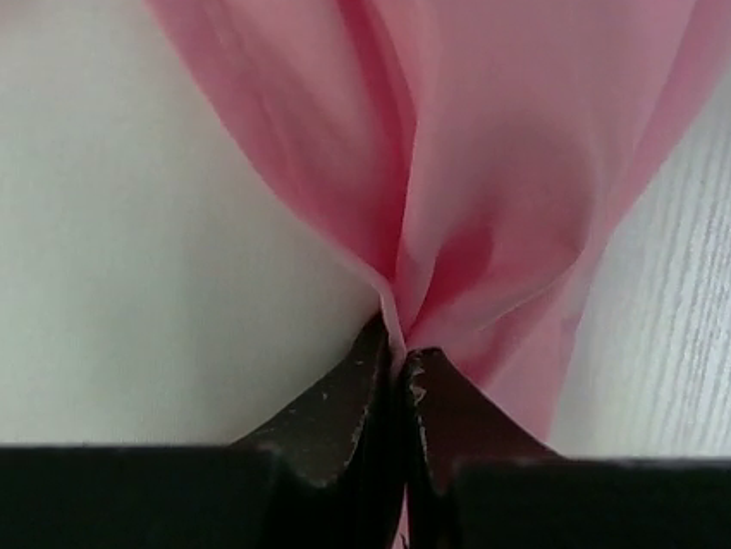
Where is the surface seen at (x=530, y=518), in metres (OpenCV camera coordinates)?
(0.008, 0.012, 0.033)

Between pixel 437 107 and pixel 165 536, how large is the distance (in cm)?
13.7

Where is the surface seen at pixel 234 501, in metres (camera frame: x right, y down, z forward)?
(-0.006, 0.011, 0.034)

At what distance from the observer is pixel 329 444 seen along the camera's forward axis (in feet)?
0.26

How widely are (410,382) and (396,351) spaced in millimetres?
17

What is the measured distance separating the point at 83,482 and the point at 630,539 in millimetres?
27

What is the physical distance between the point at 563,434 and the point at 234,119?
0.468ft

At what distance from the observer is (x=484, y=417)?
0.291 feet

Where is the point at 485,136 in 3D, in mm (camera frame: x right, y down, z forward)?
(29, -33, 160)

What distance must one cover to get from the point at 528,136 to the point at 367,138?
4.0 cm

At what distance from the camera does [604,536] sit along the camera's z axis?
3.2 centimetres

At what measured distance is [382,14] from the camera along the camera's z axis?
15.6 centimetres

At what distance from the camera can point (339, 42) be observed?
159 millimetres

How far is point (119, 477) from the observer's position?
0.04m

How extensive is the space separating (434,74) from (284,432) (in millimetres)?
101

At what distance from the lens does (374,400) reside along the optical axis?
9.7 centimetres

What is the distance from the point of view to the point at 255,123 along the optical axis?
173 mm

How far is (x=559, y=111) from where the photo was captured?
160 millimetres
